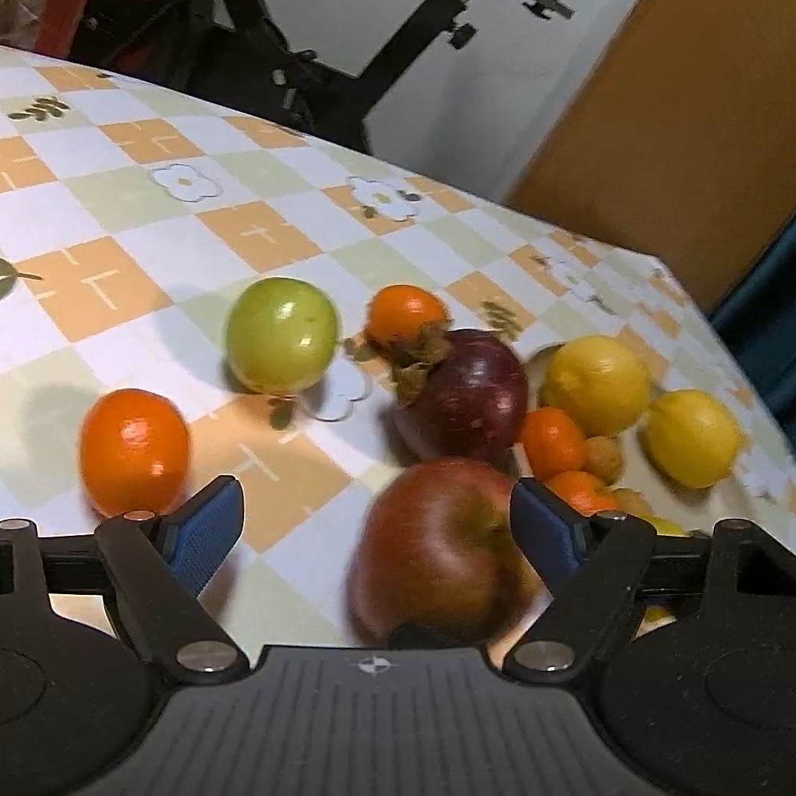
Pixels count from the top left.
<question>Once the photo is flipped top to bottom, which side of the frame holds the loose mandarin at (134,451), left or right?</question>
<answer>left</answer>
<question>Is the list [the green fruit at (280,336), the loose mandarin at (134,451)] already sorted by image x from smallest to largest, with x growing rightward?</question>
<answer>no</answer>
